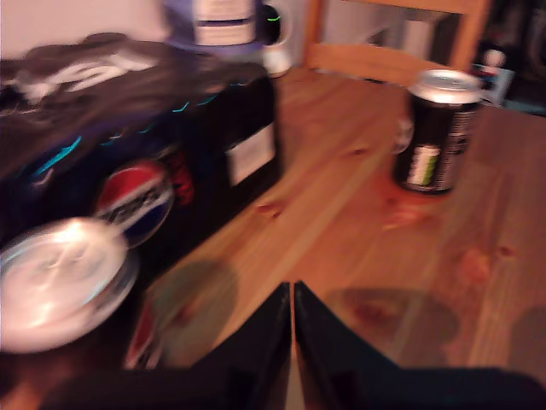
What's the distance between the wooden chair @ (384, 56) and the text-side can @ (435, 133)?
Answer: about 45.1cm
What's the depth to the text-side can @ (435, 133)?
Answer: about 35.5cm
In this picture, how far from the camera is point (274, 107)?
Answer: about 37.0cm
